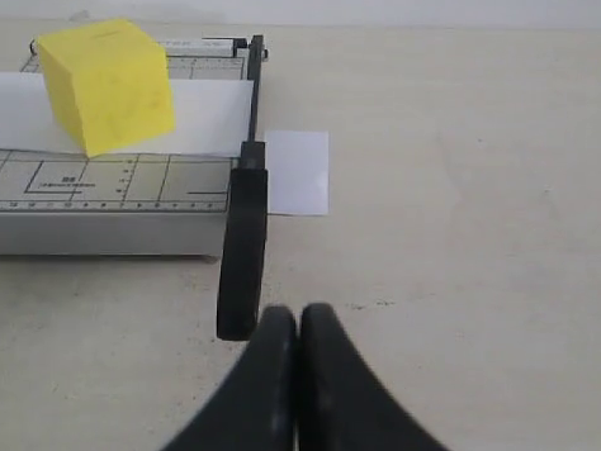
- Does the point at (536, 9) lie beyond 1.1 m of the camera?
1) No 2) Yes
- 1
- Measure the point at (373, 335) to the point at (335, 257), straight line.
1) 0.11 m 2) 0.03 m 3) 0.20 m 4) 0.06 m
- 4
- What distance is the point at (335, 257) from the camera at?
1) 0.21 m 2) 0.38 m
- 2
